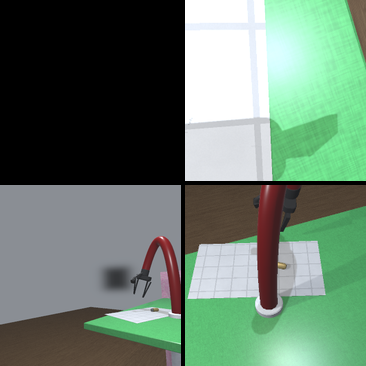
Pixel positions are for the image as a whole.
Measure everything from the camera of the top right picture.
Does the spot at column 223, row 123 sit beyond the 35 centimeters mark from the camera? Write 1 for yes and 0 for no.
0

